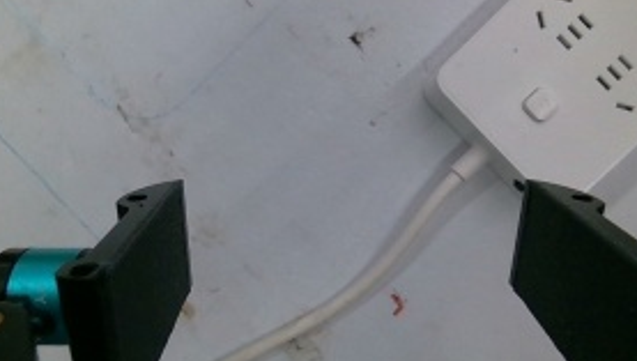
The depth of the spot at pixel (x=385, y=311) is 0.254 metres.
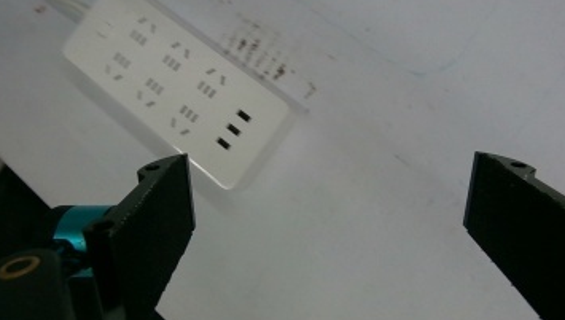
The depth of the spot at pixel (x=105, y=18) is 0.315 metres.
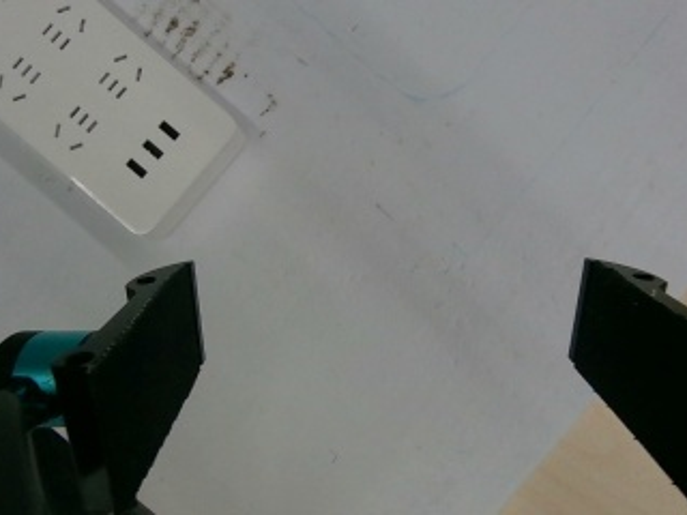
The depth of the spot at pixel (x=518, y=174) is 0.293 metres.
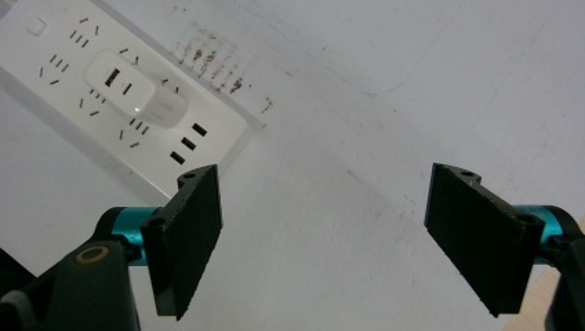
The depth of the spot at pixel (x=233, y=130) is 0.236 metres.
